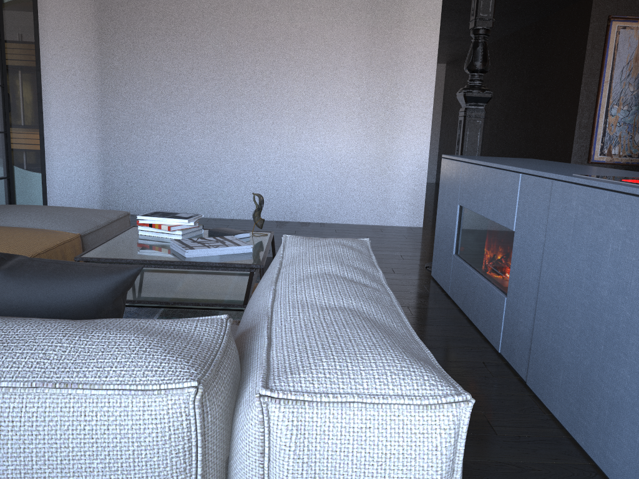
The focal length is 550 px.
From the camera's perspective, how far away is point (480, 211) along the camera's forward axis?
9.26 feet

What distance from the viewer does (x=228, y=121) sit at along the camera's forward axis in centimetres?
565

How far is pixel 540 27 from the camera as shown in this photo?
6728 millimetres

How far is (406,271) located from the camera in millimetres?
3950

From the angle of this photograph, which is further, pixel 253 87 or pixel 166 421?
pixel 253 87

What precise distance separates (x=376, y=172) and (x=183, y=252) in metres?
3.74

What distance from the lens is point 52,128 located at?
18.4 feet

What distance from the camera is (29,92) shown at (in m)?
5.56

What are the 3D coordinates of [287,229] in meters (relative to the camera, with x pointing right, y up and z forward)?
(-0.31, 0.14, 5.40)

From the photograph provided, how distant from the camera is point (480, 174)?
286 cm

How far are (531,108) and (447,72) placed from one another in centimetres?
458

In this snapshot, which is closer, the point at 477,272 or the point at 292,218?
the point at 477,272

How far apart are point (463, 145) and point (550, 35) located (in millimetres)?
3579

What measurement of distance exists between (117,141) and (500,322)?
4.51 metres

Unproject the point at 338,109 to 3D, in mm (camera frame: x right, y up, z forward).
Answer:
(194, 1366, 5654)

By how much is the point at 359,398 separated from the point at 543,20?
23.4 feet

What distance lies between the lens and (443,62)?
11079 millimetres

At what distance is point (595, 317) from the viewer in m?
1.70

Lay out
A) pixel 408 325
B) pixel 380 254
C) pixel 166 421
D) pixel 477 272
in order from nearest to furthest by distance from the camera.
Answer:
pixel 166 421
pixel 408 325
pixel 477 272
pixel 380 254

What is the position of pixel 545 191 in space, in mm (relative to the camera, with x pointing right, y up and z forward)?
(854, 194, 2090)

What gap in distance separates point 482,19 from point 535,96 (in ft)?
11.5

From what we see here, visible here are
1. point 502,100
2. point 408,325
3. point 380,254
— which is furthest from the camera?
point 502,100
